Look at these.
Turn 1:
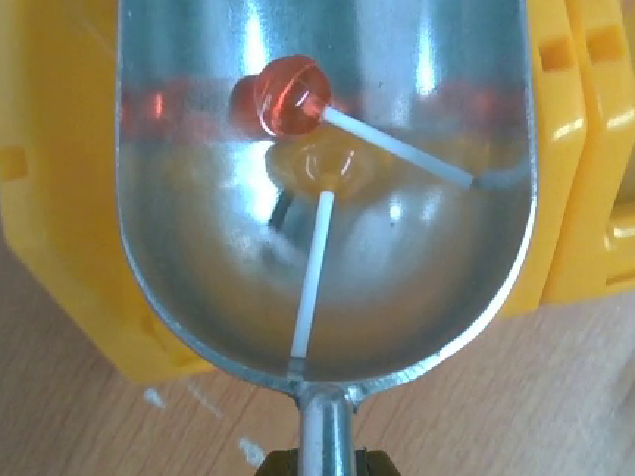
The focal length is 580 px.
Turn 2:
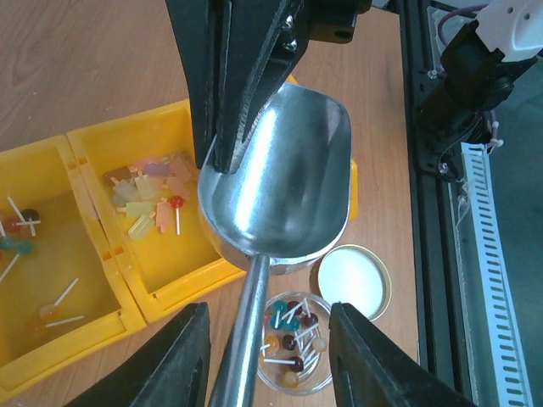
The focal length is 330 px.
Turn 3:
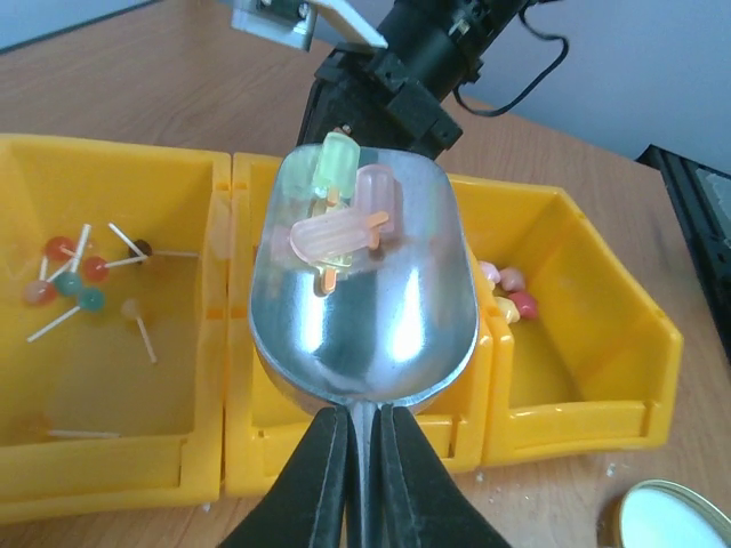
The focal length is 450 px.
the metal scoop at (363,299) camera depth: 12.2 cm
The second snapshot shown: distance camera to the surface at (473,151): 49.2 cm
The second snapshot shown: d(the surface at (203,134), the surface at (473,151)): 49.3 cm
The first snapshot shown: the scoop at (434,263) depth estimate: 10.1 cm
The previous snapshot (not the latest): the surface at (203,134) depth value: 13.2 cm
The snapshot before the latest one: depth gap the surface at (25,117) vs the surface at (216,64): 25.4 cm
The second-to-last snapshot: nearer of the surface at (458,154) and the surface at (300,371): the surface at (300,371)
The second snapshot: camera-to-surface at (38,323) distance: 29.0 cm
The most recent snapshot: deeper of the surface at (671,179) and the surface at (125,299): the surface at (671,179)
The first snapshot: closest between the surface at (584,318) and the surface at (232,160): the surface at (232,160)
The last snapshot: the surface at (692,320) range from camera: 39.2 cm
